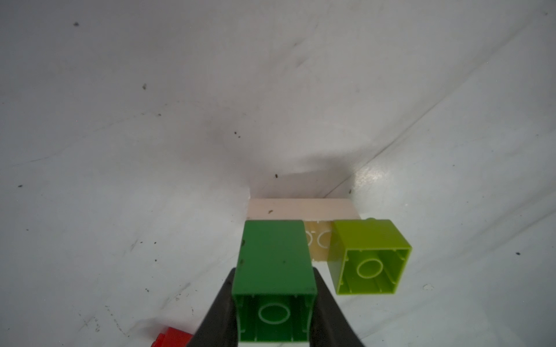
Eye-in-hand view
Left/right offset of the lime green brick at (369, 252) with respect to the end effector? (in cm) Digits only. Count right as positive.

+4.5

